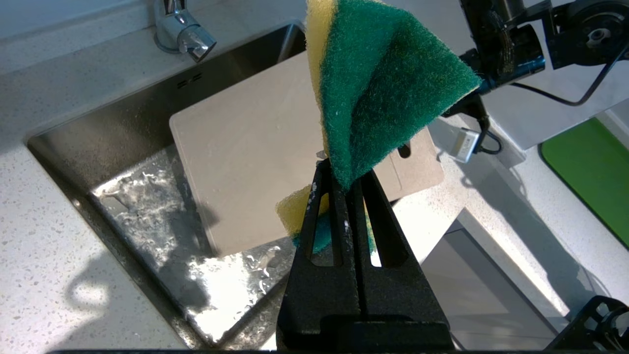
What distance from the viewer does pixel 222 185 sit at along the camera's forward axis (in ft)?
1.621

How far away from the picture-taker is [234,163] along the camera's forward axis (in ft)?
1.624

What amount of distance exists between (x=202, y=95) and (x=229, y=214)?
29.1 cm

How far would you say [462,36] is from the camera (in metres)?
0.646

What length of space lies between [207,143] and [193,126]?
0.112 feet

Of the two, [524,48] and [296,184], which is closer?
[524,48]

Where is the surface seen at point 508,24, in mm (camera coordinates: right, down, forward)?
(214, -174, 350)

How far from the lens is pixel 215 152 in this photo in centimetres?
49.4

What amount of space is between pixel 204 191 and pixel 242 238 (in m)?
0.094

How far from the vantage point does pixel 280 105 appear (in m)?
0.498

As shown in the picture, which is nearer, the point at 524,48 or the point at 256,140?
the point at 524,48

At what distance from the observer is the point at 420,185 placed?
462 millimetres

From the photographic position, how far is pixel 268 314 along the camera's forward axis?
0.588 metres

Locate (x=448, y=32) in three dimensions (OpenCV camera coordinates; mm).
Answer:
(275, -309, 654)

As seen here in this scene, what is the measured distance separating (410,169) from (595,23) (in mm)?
247

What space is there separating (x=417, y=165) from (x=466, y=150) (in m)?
0.067

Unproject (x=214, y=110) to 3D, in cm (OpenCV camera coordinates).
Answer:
(-15.6, -11.0, 49.3)

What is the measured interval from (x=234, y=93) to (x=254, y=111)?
0.041 meters

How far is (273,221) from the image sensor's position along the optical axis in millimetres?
497

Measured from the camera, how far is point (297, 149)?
500 mm
